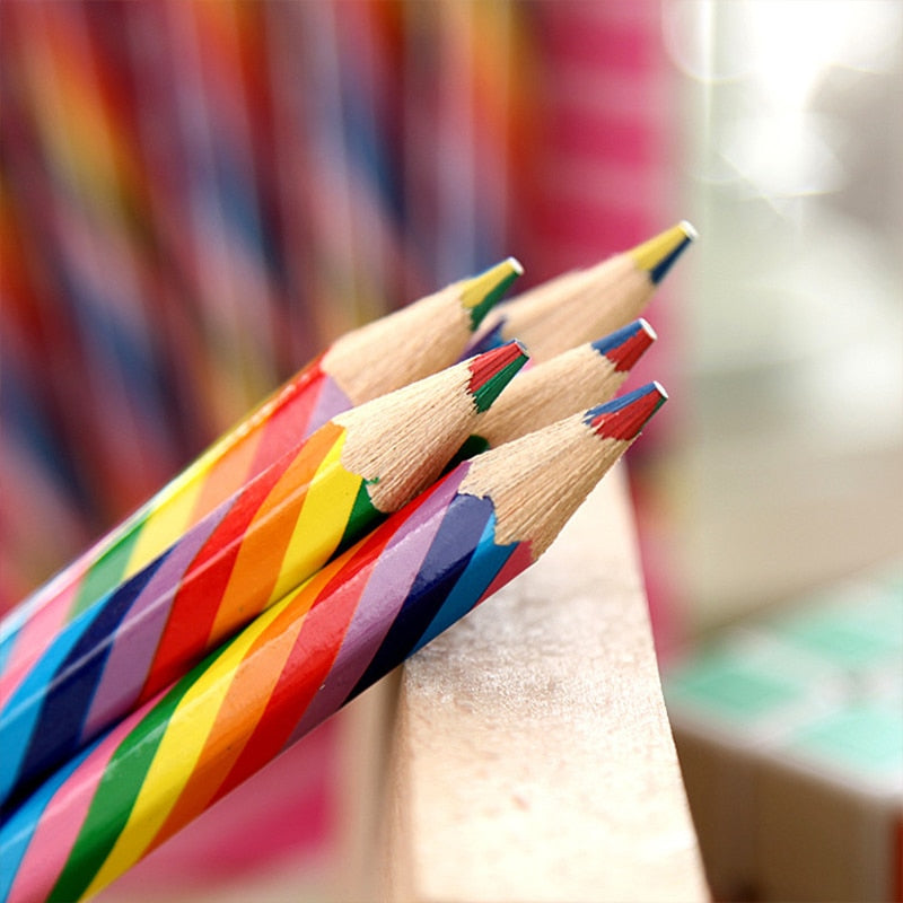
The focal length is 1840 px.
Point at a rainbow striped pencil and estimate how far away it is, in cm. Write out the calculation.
Location: (585, 300)
Edge pixels: (465, 352), (695, 235)
Apparent span = sqrt((695 - 465)^2 + (352 - 235)^2) = 258 px
Physical span ≈ 1.8 cm
Distance = focal length * physical span / apparent span = 1840 * 1.8 / 258 = 12.8 cm
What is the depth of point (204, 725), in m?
0.11
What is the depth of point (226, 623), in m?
0.12
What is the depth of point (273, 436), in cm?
12.6
